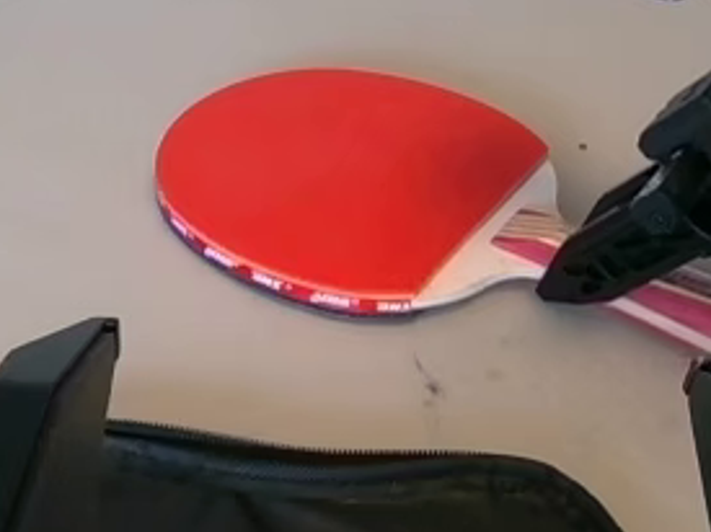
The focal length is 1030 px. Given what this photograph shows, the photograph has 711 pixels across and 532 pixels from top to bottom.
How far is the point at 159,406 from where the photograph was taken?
31.6 cm

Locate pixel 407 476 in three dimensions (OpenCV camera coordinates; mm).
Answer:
(15, 61, 290)

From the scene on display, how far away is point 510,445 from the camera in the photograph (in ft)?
1.046

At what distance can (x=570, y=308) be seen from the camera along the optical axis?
1.234 ft

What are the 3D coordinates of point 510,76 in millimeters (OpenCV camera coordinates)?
(74, -91, 501)

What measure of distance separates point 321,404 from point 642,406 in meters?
0.107

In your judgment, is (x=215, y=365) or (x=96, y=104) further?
(x=96, y=104)

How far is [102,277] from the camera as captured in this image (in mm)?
359

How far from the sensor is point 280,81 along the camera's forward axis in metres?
0.467

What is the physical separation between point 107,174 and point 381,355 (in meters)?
0.142

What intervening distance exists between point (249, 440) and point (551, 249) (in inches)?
5.67

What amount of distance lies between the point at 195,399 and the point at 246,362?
24 mm

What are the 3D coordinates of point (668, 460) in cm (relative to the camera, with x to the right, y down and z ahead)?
(9.8, 6.2, 32.1)

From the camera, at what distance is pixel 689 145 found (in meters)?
0.324

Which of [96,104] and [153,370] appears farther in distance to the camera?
[96,104]

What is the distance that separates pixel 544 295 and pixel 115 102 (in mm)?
207

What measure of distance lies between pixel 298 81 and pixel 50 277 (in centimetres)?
16.4

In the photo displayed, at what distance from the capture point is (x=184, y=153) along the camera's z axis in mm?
416

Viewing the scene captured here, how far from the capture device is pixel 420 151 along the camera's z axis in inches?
17.15

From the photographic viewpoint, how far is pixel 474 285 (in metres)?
0.370
